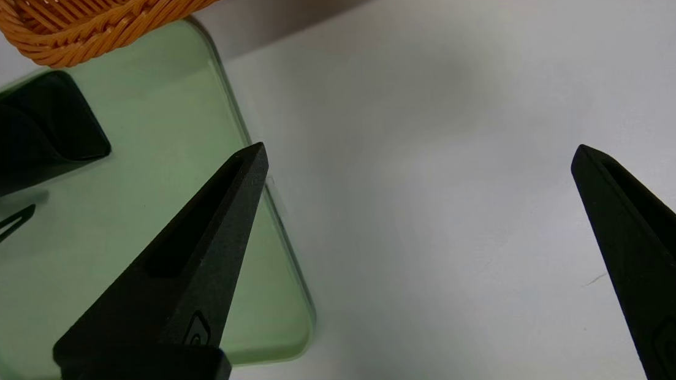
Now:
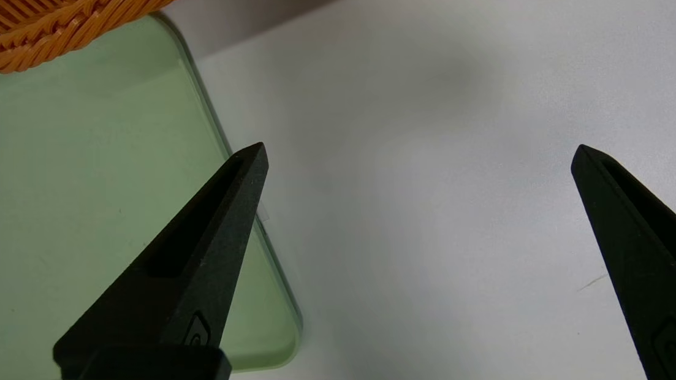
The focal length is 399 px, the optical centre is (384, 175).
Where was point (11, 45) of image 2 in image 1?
[65, 42]
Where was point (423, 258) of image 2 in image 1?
[435, 253]
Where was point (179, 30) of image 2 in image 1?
[209, 34]
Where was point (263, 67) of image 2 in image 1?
[286, 69]
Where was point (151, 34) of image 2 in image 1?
[182, 37]
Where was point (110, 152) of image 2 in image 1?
[138, 148]
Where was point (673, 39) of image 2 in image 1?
[673, 44]
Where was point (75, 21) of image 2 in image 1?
[125, 20]
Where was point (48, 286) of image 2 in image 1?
[72, 278]
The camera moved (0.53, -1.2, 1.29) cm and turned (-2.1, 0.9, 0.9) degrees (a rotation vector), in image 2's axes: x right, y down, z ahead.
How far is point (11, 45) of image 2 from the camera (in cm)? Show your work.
Same point in image 1: (65, 42)
Lens distortion: small
With the camera's turn undone = (65, 42) rotated by (2.1, -0.9, -0.9) degrees = (48, 29)
Shift in x = 48 - 11 = 37 px
Pixels from centre = 48 - 384 = -336 px
Depth = (focal length × move right - pixels from centre × move ahead) / shift = (399 × 0.53 - (-336) × 1.29) / 37 = (211.47 - (-433.44)) / 37 = 644.91 / 37 = 17.4 cm
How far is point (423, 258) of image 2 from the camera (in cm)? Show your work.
Same point in image 1: (435, 253)
Lens distortion: small
With the camera's turn undone = (435, 253) rotated by (2.1, -0.9, -0.9) degrees = (429, 237)
Shift in y = 237 - 258 = -21 px
Pixels from centre = 237 - 175 = 62 px
Depth = (focal length × move down - pixels from centre × move ahead) / shift = (399 × (-1.2) - 62 × 1.29) / (-21) = (-478.8 - 79.98) / (-21) = -558.78 / (-21) = 26.6 cm
